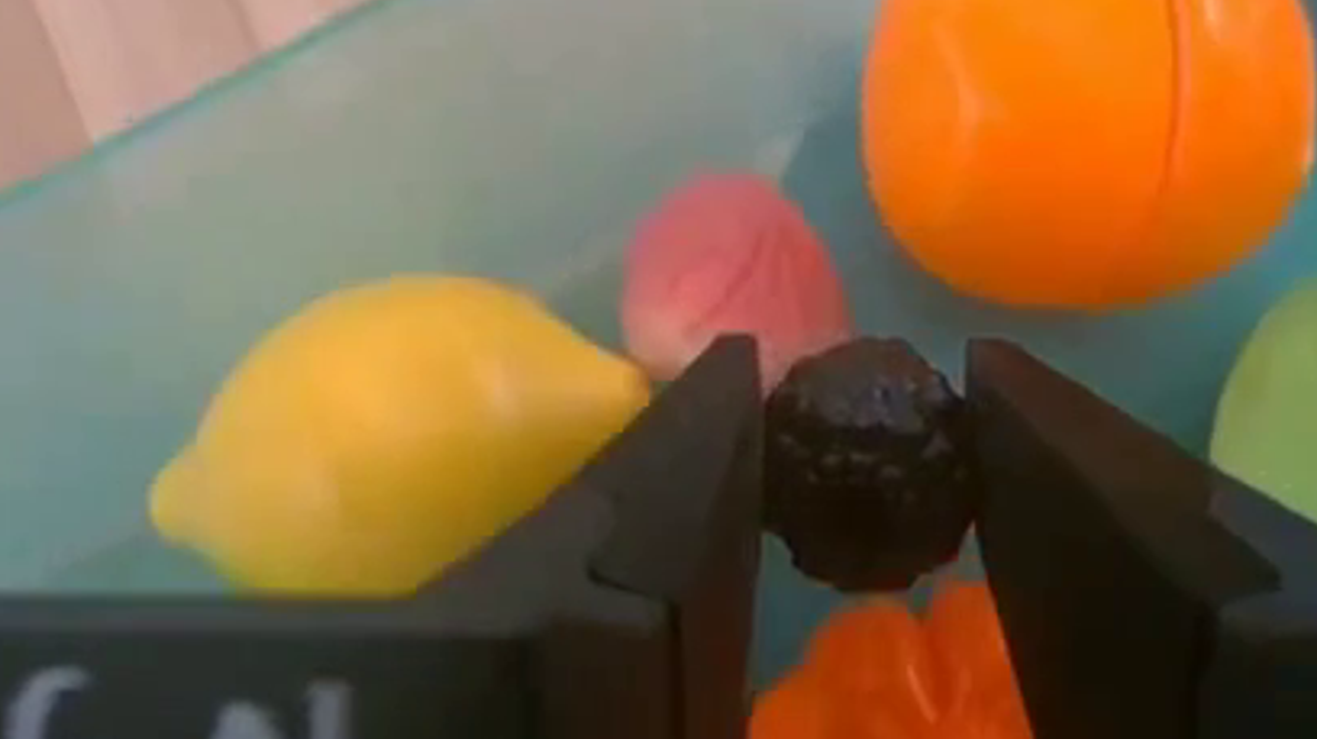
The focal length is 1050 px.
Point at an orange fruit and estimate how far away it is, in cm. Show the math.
Pixel: (1092, 82)
Edges: (863, 96), (1315, 96)
Size in pixels = 1315 − 863 = 452 px
Actual size ≈ 5.2 cm
Depth = focal length × actual size / size in pixels = 1050 × 5.2 / 452 = 12.1 cm
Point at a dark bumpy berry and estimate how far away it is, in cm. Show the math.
Pixel: (869, 446)
Edges: (869, 340), (869, 588)
Size in pixels = 588 − 340 = 248 px
Actual size ≈ 2.3 cm
Depth = focal length × actual size / size in pixels = 1050 × 2.3 / 248 = 9.7 cm
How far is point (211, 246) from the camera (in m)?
0.168
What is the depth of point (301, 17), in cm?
18.2
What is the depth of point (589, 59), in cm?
17.6
